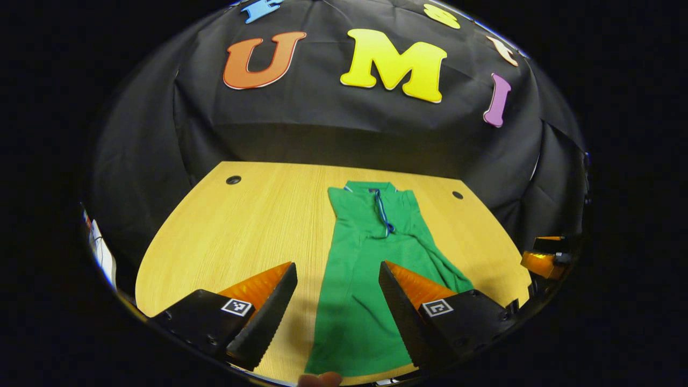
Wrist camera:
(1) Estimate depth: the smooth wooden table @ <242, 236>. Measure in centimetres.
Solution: The range from the camera to the smooth wooden table @ <242, 236> is 31.3cm.
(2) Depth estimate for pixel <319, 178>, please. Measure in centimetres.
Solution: The depth of pixel <319, 178> is 55.7cm.
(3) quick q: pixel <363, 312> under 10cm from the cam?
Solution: No
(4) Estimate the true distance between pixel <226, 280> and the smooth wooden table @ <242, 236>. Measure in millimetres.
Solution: The real-world distance between pixel <226, 280> and the smooth wooden table @ <242, 236> is approximately 120mm.
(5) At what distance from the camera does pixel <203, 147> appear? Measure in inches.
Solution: Pixel <203, 147> is at a depth of 20.2in.
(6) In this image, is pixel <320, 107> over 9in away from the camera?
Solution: Yes
